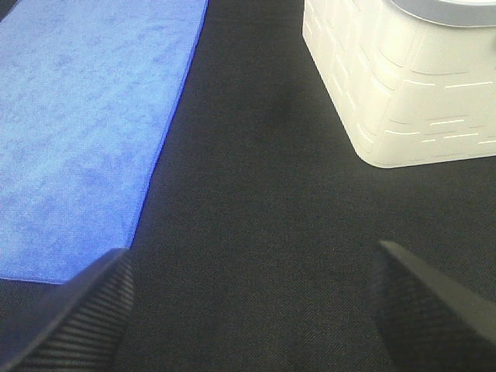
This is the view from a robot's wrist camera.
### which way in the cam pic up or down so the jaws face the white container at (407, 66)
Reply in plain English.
Judging by the wrist camera, the tool tip reaches alignment with the white container by moving up.

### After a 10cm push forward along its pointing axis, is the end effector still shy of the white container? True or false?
True.

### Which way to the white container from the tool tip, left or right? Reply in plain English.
To bring the tool in line with the white container, nudge it right.

